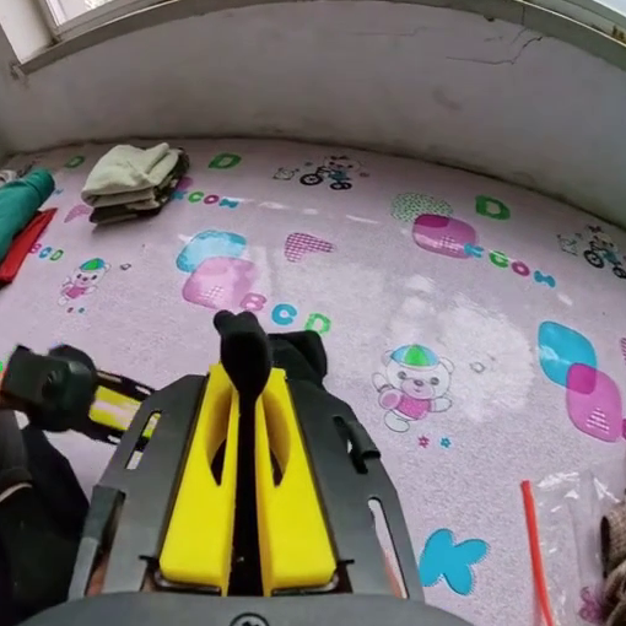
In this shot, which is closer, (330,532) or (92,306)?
(330,532)

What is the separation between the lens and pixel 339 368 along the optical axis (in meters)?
0.54

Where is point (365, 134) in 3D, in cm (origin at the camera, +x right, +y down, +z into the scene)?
(16.1, -50.8, 93.0)

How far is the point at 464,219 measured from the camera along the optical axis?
0.76 metres

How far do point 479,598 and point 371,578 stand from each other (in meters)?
0.47

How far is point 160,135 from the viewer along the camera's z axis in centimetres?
114.1

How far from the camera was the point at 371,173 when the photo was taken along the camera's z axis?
87.9cm

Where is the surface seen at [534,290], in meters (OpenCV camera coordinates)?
(0.448, -0.057, 0.632)

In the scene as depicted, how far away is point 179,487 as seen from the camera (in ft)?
0.21

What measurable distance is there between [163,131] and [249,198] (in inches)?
24.41

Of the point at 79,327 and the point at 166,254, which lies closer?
the point at 79,327

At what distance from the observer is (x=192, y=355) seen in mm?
560

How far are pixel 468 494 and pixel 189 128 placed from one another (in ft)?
4.22

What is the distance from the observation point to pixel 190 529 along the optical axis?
0.06 m

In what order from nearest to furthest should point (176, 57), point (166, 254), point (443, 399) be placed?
point (443, 399) → point (166, 254) → point (176, 57)

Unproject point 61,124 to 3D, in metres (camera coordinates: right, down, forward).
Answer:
(-1.090, -0.920, 1.192)

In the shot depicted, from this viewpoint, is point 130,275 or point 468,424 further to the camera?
point 130,275

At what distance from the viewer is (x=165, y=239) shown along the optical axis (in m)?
0.76

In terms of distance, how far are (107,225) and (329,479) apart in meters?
0.98

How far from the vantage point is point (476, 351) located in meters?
0.55

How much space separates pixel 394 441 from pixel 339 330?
20.3 cm

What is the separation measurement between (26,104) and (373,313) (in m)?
1.84

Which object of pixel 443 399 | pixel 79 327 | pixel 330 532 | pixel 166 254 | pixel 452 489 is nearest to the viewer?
pixel 330 532
